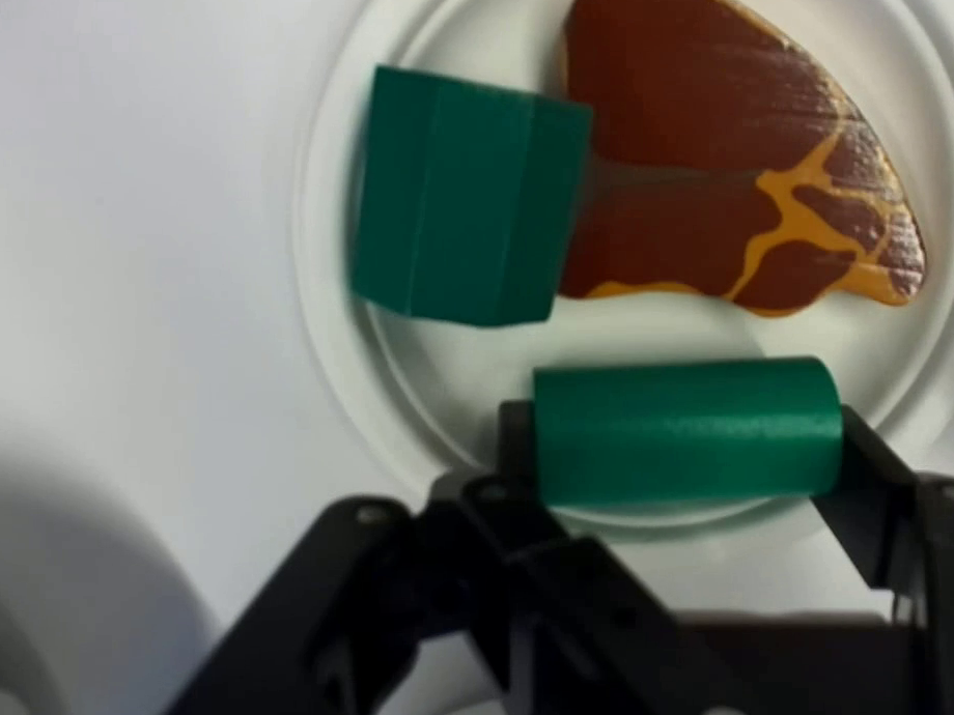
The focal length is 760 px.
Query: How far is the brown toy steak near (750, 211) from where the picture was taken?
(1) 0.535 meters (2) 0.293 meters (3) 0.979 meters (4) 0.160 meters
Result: 4
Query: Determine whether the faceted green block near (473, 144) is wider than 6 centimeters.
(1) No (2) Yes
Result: 1
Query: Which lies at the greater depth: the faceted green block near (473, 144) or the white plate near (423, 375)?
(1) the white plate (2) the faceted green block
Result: 1
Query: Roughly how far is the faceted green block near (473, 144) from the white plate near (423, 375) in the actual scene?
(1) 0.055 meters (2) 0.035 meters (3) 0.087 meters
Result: 1
